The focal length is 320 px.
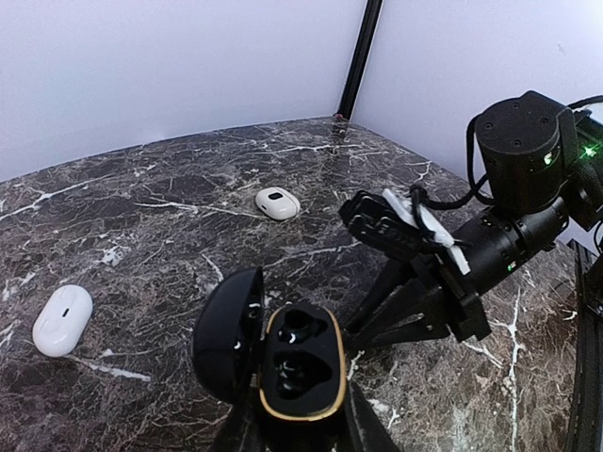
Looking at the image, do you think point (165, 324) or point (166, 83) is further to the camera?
point (166, 83)

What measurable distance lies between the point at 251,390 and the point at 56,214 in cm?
36.4

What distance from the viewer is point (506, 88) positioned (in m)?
0.599

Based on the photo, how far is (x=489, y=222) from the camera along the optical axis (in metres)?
0.211

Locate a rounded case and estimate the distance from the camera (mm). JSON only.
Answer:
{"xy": [277, 204], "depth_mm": 384}

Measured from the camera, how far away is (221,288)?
91 millimetres

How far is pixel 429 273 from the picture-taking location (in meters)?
0.216

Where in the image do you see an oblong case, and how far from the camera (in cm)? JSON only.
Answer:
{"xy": [63, 321], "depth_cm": 19.3}

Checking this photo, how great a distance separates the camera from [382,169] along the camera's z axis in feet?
1.983

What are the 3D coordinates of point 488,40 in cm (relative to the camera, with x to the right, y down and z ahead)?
(46.4, -44.5, 58.5)

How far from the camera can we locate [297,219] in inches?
15.91

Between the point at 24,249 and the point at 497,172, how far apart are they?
42.4 centimetres

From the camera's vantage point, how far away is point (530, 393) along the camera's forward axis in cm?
23.7

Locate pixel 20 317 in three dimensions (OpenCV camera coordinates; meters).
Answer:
(-0.235, 0.078, 0.201)

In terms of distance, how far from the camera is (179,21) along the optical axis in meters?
0.448

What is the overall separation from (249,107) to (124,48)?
0.314m

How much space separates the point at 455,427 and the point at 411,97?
31.30 inches

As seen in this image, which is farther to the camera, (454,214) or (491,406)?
(454,214)
